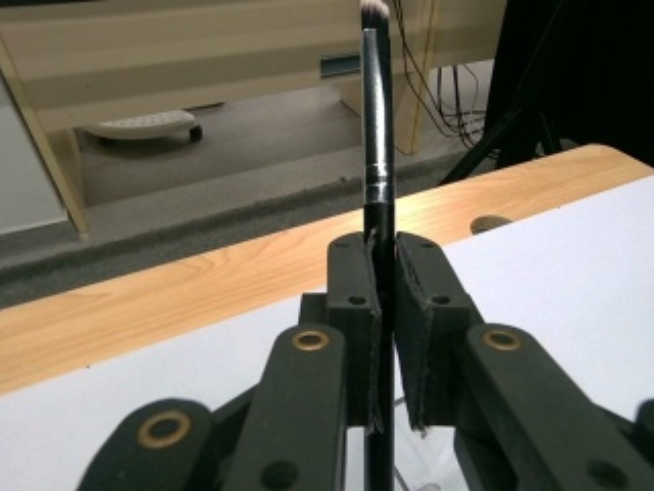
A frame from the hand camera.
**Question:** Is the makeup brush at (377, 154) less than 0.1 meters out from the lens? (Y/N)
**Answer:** Y.

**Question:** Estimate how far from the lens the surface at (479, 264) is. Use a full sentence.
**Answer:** The surface at (479, 264) lies at roughly 35 centimeters from the camera.

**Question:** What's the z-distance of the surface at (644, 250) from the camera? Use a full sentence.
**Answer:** Along the camera's viewing axis, the surface at (644, 250) is 36 centimeters out.

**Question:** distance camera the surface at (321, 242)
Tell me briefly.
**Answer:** The surface at (321, 242) is at a depth of 40 centimeters.

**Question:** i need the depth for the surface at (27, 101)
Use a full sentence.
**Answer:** The z-distance from the camera to the surface at (27, 101) is 108 centimeters.

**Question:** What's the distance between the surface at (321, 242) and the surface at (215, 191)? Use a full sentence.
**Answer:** The direct distance between the surface at (321, 242) and the surface at (215, 191) works out to 118 centimeters.

